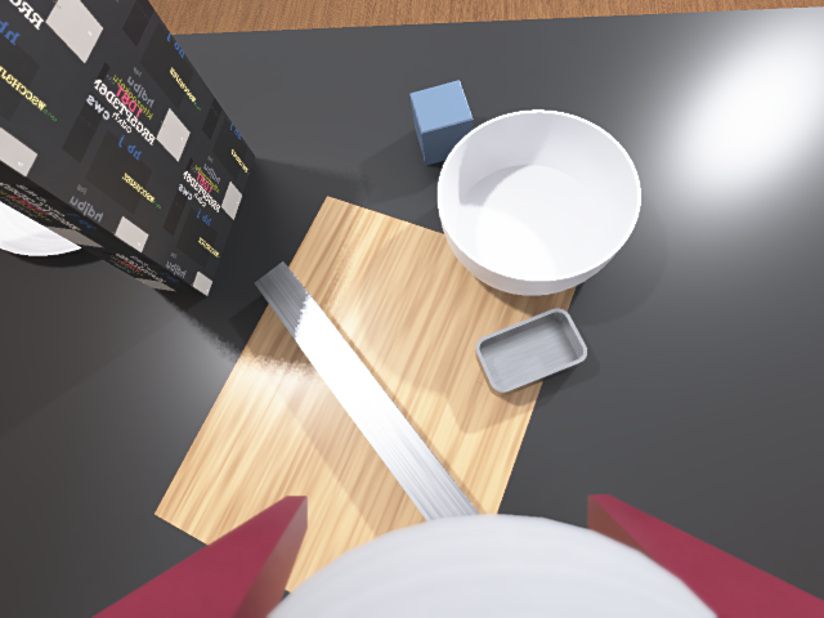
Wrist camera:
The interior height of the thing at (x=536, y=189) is 5.1 cm.
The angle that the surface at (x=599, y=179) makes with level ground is 73°.
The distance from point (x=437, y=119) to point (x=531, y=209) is 10.6 cm.
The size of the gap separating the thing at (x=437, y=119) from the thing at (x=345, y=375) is 15.0 cm.
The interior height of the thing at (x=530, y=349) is 2.0 cm.
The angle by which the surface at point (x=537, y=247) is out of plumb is 90°.
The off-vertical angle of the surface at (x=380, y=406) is 90°.
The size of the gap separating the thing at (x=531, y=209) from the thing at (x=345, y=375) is 10.3 cm.
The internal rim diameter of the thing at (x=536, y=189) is 13.5 cm.
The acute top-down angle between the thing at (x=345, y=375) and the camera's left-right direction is 51°.
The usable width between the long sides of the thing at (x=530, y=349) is 3.7 cm.
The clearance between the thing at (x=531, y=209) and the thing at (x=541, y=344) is 1.1 cm.
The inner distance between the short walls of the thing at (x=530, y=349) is 6.6 cm.
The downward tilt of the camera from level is 70°.
